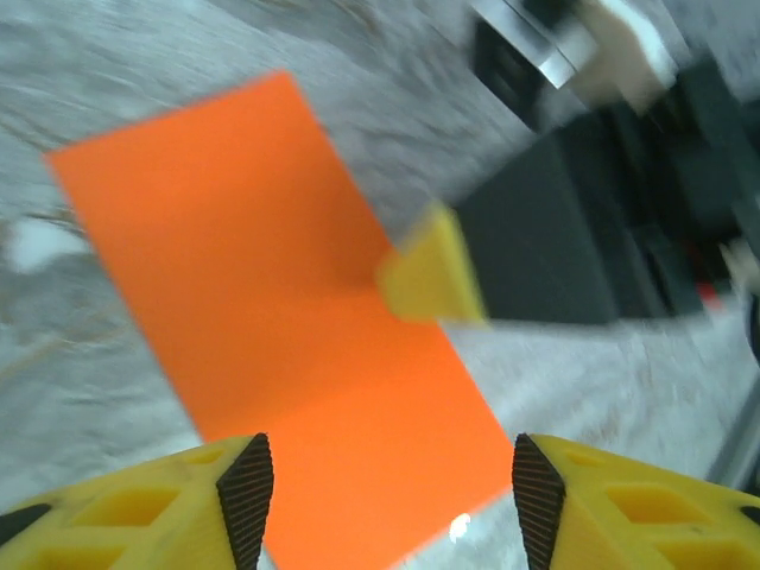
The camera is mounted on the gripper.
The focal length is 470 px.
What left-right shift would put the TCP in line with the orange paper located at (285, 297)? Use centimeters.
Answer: Left: 4.4 centimeters
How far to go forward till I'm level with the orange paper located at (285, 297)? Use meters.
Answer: 0.103 meters
